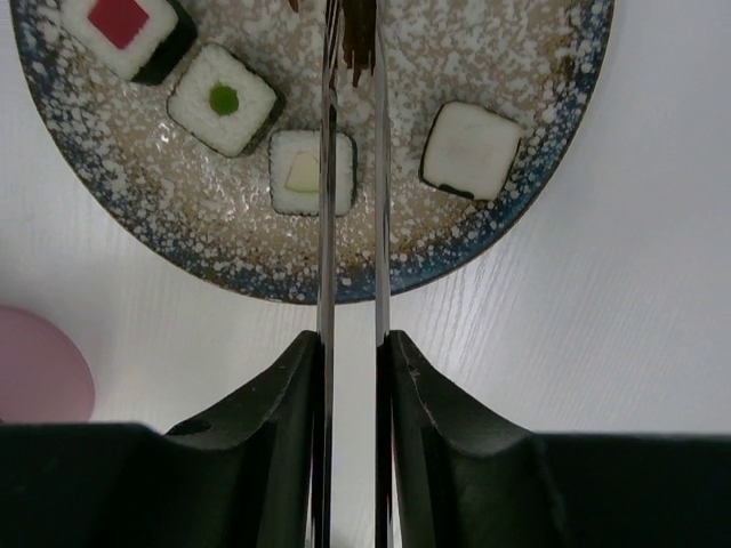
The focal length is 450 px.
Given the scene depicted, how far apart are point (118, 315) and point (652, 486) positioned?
11.66 inches

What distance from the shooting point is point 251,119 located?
209 millimetres

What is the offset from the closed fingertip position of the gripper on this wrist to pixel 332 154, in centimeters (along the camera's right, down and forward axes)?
(-1.1, -7.6, 5.5)

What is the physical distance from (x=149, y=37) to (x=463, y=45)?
0.145 metres

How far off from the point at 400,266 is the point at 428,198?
0.039 meters

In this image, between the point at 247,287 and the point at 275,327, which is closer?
the point at 247,287

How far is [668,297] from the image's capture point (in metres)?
0.255

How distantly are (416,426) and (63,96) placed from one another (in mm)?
244

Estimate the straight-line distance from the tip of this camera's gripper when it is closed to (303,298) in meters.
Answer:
0.100

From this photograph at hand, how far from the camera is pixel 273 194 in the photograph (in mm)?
218

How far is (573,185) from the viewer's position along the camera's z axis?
9.37 inches

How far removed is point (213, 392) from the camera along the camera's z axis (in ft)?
0.937

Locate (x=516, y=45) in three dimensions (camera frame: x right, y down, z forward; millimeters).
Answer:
(73, -112, 213)

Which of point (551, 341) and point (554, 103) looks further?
point (551, 341)

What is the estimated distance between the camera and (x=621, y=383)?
272mm

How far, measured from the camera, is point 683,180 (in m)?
0.235

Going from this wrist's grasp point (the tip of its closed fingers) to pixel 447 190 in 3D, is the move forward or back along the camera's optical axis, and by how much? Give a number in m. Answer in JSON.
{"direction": "forward", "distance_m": 0.062}

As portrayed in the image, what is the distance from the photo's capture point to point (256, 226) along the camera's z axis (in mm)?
246

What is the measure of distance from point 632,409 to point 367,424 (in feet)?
0.546

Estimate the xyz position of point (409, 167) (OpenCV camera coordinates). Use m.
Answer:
(0.023, -0.057, 0.233)

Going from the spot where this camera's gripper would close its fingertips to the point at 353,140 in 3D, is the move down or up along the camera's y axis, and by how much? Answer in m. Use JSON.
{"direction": "up", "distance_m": 0.088}

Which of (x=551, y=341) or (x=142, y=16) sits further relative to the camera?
(x=551, y=341)

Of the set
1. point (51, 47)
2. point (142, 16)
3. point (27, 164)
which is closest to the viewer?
point (142, 16)

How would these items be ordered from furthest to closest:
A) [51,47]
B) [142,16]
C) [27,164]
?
[27,164] > [51,47] > [142,16]

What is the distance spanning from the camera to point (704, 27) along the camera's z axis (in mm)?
214

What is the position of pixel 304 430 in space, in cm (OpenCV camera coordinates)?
(-1.3, 3.4, 9.8)

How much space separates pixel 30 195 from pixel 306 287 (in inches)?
6.58
